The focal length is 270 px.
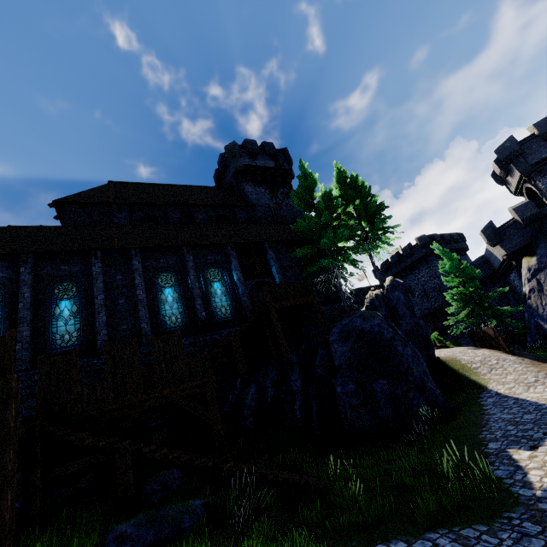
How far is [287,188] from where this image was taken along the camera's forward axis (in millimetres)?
30094

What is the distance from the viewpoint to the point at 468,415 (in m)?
13.1

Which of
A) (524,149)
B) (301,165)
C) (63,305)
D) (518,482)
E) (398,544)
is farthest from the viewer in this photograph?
(524,149)

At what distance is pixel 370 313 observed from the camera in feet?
49.9

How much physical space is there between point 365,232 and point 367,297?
554 cm

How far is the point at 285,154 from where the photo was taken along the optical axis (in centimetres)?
3150

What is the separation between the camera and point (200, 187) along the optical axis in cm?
2898

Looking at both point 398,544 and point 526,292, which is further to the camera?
point 526,292

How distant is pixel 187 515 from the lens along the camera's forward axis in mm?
6969

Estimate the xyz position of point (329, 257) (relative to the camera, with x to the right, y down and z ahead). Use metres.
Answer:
(3.78, -1.07, 18.45)

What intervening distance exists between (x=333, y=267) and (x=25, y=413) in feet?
55.4

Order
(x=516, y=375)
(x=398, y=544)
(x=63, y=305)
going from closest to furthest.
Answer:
1. (x=398, y=544)
2. (x=63, y=305)
3. (x=516, y=375)

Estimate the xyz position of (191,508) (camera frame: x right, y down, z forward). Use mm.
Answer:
(-2156, 6154, 7148)

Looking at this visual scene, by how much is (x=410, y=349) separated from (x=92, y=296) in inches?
678

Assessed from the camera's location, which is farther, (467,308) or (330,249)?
(467,308)

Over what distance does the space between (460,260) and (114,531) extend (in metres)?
50.4

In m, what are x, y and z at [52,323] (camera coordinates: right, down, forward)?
(-10.87, 2.46, 13.46)

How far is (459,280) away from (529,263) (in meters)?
5.20

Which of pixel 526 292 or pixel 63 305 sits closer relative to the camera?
pixel 63 305

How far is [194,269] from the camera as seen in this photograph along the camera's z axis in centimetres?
1723

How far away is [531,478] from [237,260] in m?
16.1

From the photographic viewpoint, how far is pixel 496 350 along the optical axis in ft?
67.5

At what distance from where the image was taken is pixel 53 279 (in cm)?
1426
